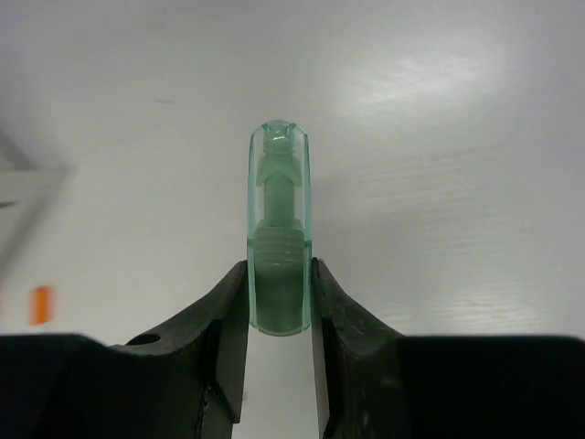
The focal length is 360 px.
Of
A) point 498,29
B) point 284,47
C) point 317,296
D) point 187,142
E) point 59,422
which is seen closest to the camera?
point 59,422

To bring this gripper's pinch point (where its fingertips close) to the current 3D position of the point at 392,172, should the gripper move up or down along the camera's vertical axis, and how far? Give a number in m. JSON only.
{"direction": "up", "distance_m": 0.049}

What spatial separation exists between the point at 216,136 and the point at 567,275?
0.231 m

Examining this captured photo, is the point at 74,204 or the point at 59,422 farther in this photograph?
the point at 74,204

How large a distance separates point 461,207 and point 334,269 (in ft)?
0.285

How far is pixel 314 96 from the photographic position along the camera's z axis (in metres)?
0.223

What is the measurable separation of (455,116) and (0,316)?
40.5 cm

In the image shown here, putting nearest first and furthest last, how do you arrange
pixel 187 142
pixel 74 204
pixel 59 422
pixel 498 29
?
pixel 59 422 < pixel 498 29 < pixel 187 142 < pixel 74 204

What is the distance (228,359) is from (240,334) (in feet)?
0.054

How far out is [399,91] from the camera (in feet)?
0.691

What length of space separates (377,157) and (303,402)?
18.2 cm

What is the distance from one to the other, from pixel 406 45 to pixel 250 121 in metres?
0.103

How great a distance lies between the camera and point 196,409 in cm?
6.4

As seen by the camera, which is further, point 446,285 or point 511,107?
point 446,285

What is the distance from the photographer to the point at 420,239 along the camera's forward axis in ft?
0.729

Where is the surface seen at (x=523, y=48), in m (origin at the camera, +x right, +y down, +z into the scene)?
(0.123, -0.093, 0.192)

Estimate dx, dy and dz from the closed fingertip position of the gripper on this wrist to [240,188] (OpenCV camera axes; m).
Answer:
(-0.031, -0.042, 0.096)

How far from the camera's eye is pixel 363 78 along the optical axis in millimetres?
214

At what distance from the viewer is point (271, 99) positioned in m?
0.230

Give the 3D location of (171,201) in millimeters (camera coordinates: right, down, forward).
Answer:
(-89, -15, 260)

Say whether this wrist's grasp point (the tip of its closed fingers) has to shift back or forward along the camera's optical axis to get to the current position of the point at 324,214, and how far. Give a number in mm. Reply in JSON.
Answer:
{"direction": "forward", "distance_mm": 85}

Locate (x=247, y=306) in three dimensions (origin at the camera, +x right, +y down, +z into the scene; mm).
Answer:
(-15, 27, 117)

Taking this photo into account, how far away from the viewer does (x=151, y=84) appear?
24.8 cm

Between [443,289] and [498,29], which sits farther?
[443,289]

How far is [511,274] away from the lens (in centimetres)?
21.3

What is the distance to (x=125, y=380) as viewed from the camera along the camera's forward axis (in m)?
0.044

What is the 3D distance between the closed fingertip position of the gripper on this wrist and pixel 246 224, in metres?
0.105
